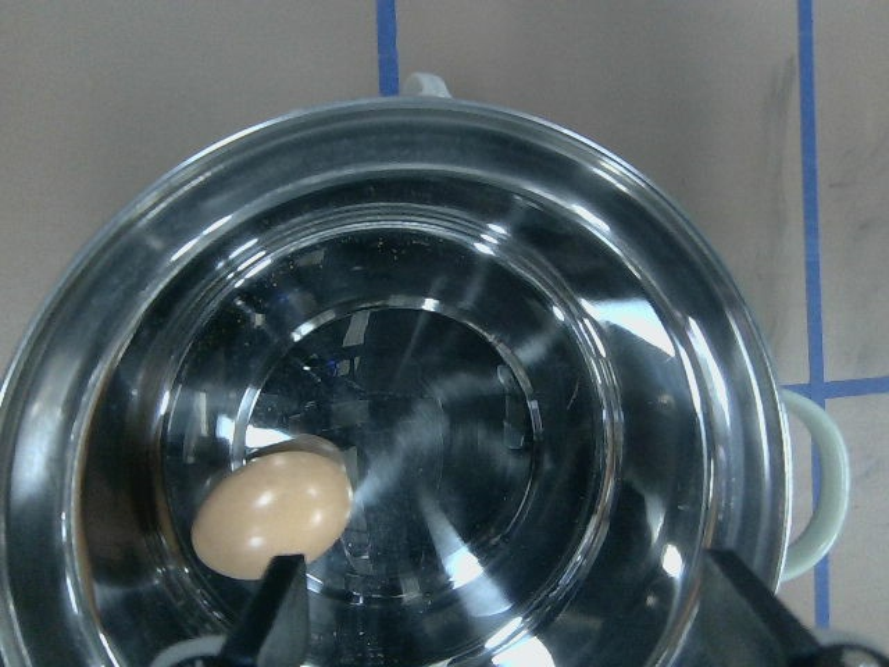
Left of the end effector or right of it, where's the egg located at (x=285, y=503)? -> left
